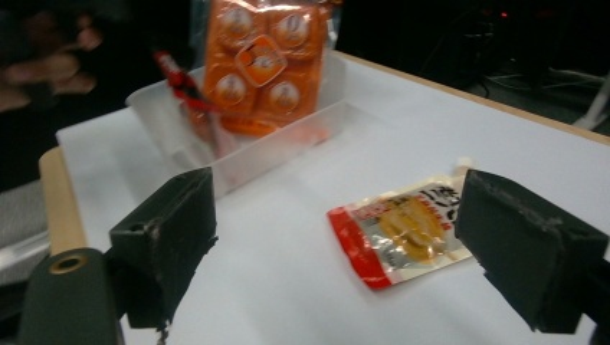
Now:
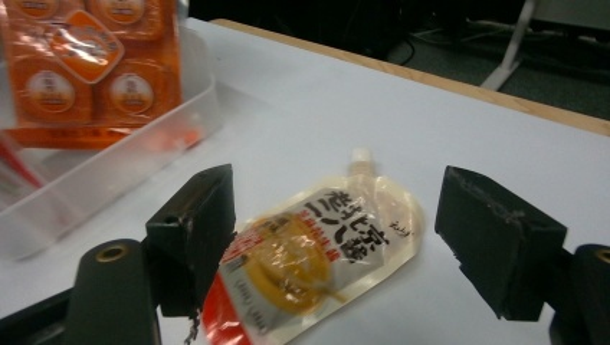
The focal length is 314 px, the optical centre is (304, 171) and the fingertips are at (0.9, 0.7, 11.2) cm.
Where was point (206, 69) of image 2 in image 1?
[343, 85]
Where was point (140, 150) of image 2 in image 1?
[290, 137]
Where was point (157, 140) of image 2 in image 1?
[300, 133]
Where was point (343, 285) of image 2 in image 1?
[454, 248]
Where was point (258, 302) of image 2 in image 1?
[390, 248]
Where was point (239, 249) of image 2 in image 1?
[371, 213]
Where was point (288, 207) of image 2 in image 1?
[404, 192]
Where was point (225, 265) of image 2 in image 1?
[362, 222]
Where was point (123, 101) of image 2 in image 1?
[276, 101]
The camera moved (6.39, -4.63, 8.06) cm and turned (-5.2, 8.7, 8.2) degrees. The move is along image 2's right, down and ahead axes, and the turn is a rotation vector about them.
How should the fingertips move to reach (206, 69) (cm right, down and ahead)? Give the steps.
Same point in image 1: (343, 85)
Lens distortion: small
Corrected for the turn = (343, 85) rotated by (5.2, -8.7, -8.2) degrees = (281, 53)
Shift in x = 281 - 206 = 75 px
Pixels from centre = 281 - 304 = -23 px
Depth = (focal length * move right - pixels from centre * move ahead) / shift = (314 * 6.39 - (-23) * 8.06) / 75 = (2006.46 - (-185.38)) / 75 = 2191.84 / 75 = 29.2 cm
Right of the camera = (x - centre x) * depth / focal length = (206 - 304) * 29.2 / 314 = -9.1 cm
Down from the camera = (y - centre y) * depth / focal length = (69 - 171) * 29.2 / 314 = -9.5 cm
From the fingertips = (right, down, depth) - fingertips = (-9.1, -9.5, 29.2) - (0.9, 0.7, 11.2) = (-10.0, -10.2, 18.0) cm
If I closed now, would that point be between the fingertips? no
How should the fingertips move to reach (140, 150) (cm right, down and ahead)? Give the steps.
Same point in image 1: (290, 137)
Lens distortion: small
Corrected for the turn = (290, 137) rotated by (5.2, -8.7, -8.2) degrees = (234, 113)
Shift in x = 234 - 140 = 94 px
Pixels from centre = 234 - 304 = -70 px
Depth = (focal length * move right - pixels from centre * move ahead) / shift = (314 * 6.39 - (-70) * 8.06) / 94 = (2006.46 - (-564.2)) / 94 = 2570.66 / 94 = 27.3 cm
Right of the camera ≈ -14.4 cm
Down from the camera ≈ -1.9 cm
From the fingertips = (right, down, depth) - fingertips = (-14.4, -1.9, 27.3) - (0.9, 0.7, 11.2) = (-15.3, -2.6, 16.1) cm
If I closed now, would that point be between the fingertips? no
